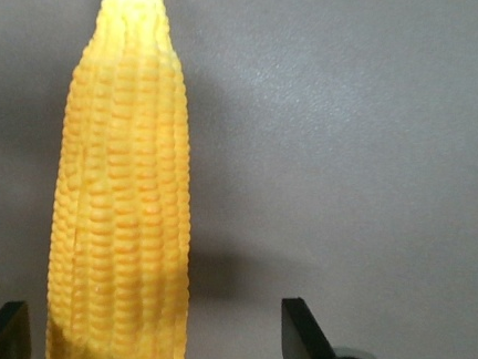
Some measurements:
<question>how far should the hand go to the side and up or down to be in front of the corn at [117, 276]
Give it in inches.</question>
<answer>left 0.4 and up 1.1</answer>
